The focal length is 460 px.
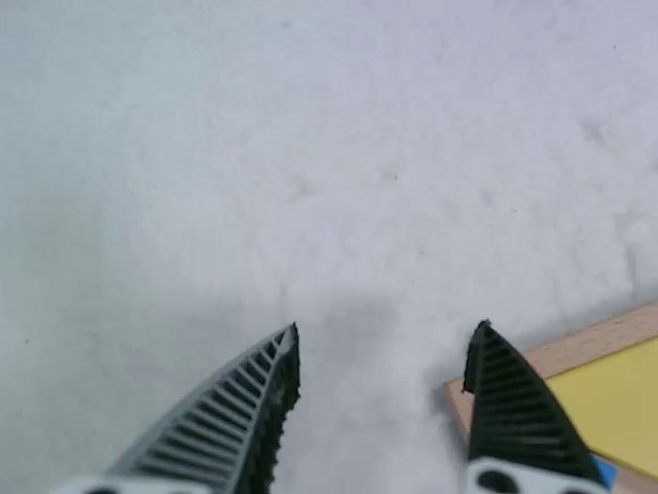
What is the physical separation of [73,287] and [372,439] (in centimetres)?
13.1

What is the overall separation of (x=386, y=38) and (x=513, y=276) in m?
0.120

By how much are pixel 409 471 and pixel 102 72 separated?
215mm

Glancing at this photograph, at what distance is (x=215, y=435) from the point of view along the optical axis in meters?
0.087

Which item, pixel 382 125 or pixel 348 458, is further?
pixel 382 125

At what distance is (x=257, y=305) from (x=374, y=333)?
0.046m

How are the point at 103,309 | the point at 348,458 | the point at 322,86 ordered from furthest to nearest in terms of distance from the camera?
the point at 322,86 > the point at 103,309 > the point at 348,458

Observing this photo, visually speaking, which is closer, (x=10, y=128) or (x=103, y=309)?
(x=103, y=309)

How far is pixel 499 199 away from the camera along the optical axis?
180 mm

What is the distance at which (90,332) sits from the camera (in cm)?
18.1

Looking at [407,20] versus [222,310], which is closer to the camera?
[222,310]

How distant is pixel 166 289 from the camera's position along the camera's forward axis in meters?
0.184

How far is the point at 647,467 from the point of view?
141mm

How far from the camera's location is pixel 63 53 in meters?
0.225

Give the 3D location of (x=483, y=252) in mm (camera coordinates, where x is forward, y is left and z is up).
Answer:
(174, -57, -2)

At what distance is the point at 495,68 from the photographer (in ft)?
0.660

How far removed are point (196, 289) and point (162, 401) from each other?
0.043 meters

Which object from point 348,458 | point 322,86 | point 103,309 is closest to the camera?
point 348,458

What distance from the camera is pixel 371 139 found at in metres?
0.194

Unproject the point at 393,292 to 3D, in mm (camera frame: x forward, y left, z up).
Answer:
(174, -24, -17)

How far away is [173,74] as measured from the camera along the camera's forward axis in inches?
8.36

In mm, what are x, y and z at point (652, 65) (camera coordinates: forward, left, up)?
(197, -137, 77)

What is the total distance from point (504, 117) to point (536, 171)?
2.7cm
